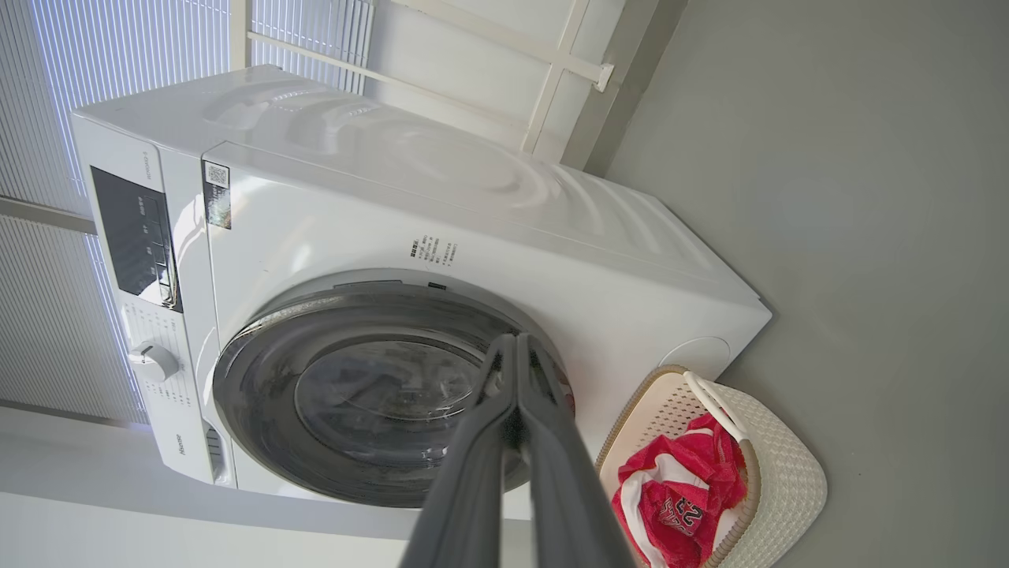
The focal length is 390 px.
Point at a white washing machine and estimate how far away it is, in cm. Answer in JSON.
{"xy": [337, 239], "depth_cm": 41.2}
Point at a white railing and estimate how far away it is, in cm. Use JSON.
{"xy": [555, 54], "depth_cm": 114.1}
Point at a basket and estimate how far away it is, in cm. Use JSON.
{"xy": [674, 397], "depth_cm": 56.3}
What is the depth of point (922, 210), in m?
0.395
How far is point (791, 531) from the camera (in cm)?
39.2
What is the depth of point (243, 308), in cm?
44.8
